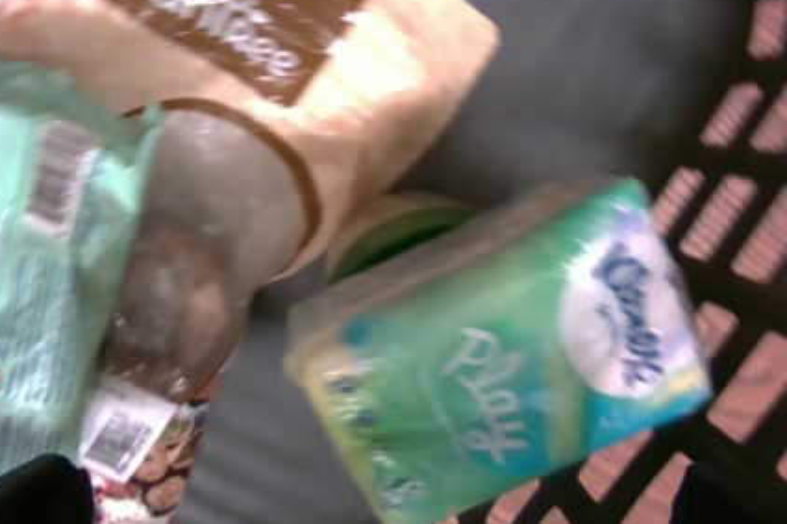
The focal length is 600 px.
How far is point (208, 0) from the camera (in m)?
0.177
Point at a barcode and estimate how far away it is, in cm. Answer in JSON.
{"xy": [69, 143], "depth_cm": 15.0}
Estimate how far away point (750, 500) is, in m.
0.078
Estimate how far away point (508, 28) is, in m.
0.201
